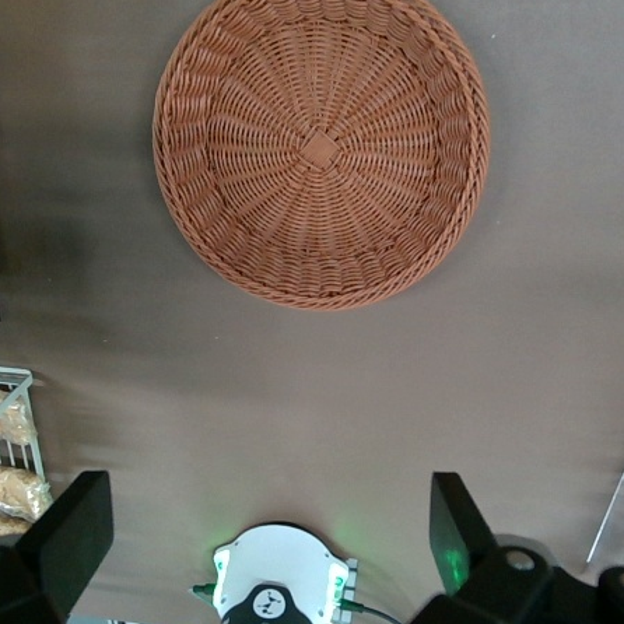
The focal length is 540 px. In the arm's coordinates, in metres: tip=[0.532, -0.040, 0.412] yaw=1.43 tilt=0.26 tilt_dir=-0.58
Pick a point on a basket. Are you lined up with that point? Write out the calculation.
Basket: pixel (322, 121)
Going straight down, the gripper lands at: (346, 200)
Gap right in the picture ≈ -0.023 m
Gap up in the picture ≈ 0.074 m
Picture right, in the arm's axes = (cos(yaw), sin(yaw)) = (cos(1.43), sin(1.43)) = (0.140, 0.990)
Picture up, in the arm's axes = (-sin(yaw), cos(yaw)) = (-0.990, 0.140)
Move = gap right * picture right + gap up * picture up = -0.023 * (0.140, 0.990) + 0.074 * (-0.990, 0.140) = (-0.076, -0.012) m
Target = tip + move = (0.532, -0.040) + (-0.076, -0.012) = (0.456, -0.052) m
Length of the move = sqrt((-0.076)^2 + (-0.012)^2) = 0.077 m
Lined up (within 0.02 m)? 0.077 >= 0.02, so no
